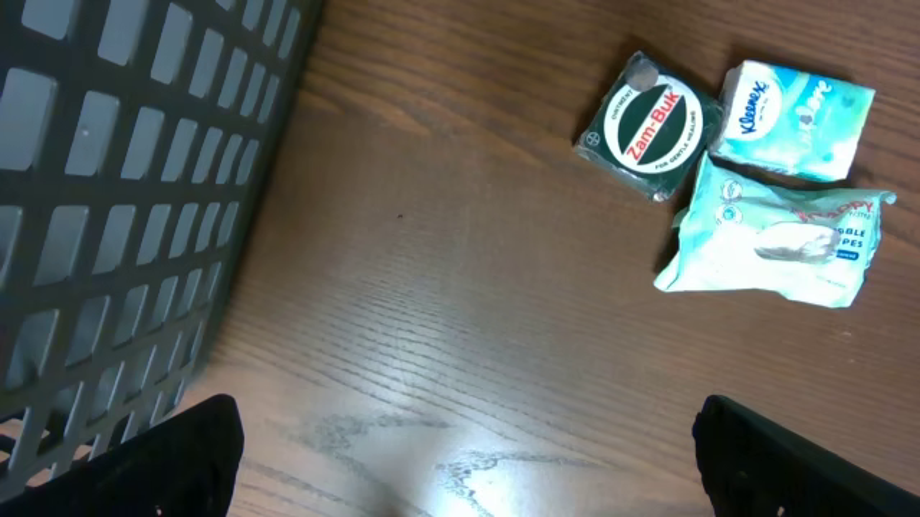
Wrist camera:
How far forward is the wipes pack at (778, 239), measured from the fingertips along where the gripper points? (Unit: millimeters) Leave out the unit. 167
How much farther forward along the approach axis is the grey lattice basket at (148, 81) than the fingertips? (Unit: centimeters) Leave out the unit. 9.4
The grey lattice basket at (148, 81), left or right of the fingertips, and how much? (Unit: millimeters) 104 to the left
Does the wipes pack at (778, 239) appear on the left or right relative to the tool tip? right
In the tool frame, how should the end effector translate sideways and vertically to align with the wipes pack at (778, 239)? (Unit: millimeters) 176 to the right / 31 down
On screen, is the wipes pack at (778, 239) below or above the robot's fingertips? above
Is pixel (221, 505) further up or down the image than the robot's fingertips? down
